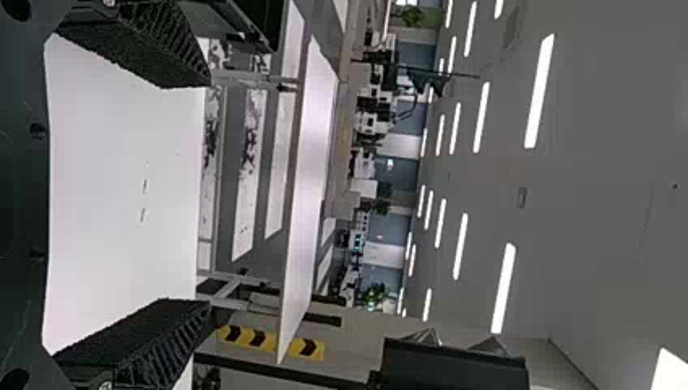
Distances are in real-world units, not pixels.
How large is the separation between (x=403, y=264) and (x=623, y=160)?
1128.9cm

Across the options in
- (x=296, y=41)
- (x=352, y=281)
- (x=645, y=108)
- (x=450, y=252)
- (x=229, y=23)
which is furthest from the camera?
(x=352, y=281)

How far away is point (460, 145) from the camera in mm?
8071

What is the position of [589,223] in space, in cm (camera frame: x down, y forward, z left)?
(23.8, 276.4, -194.6)

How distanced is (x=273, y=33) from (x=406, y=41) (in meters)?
13.53

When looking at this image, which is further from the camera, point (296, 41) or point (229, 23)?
point (296, 41)

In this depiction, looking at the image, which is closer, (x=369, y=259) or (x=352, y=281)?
(x=352, y=281)

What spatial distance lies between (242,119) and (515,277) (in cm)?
341.3

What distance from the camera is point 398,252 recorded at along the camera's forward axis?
13.38 metres

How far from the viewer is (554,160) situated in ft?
11.48

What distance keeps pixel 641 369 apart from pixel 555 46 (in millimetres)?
3257

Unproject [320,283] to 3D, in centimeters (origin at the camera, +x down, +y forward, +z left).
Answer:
(200.7, 783.7, 52.6)

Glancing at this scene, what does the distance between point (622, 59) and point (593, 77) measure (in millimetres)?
364

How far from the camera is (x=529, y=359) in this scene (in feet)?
8.73

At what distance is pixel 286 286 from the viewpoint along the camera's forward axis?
1.31 m

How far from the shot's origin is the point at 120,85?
1.254ft

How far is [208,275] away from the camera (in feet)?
6.03

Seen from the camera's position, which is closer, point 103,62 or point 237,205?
point 103,62

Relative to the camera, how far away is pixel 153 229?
1.552ft

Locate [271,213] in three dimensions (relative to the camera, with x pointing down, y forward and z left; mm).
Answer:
(199, 3460, 710)

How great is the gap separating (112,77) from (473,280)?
595.2cm

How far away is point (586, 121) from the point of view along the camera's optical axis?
303.2 centimetres

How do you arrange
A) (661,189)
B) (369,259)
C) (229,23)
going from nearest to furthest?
1. (229,23)
2. (661,189)
3. (369,259)
